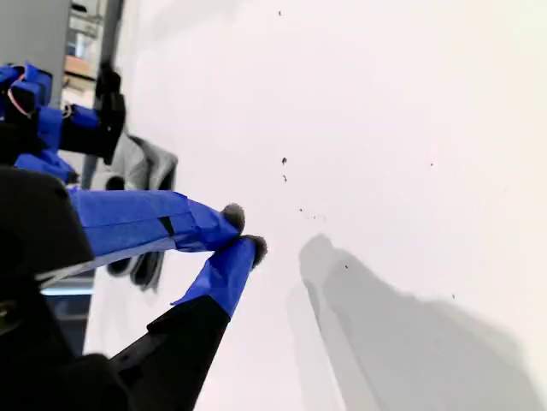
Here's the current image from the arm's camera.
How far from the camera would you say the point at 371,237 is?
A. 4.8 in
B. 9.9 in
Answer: A.
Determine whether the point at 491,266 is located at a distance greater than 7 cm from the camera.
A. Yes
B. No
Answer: A.
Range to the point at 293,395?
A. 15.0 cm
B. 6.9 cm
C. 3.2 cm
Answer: A.
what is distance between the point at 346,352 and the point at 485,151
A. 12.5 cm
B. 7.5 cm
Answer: B.
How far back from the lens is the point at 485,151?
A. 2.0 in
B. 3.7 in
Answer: B.
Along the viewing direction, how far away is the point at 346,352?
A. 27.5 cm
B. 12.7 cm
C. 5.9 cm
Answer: B.
